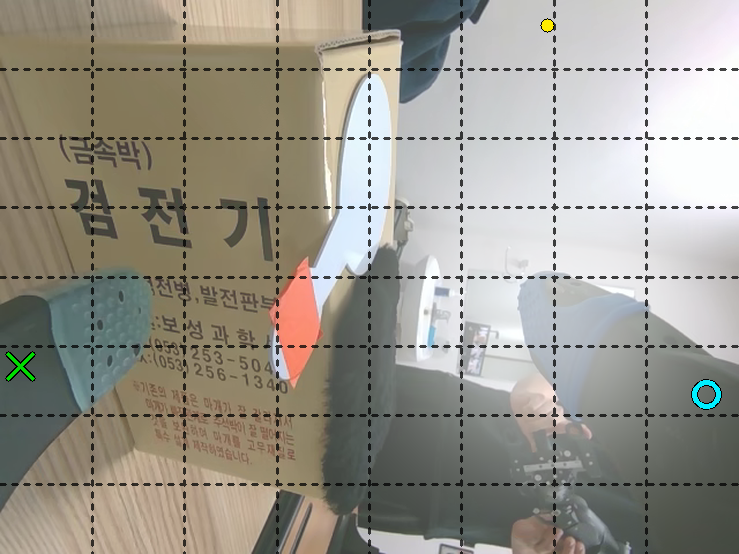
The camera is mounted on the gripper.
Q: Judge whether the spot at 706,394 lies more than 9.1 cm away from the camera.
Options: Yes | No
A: No
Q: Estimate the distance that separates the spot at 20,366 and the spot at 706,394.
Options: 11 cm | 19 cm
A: 11 cm
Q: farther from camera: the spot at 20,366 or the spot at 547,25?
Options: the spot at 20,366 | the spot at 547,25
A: the spot at 547,25
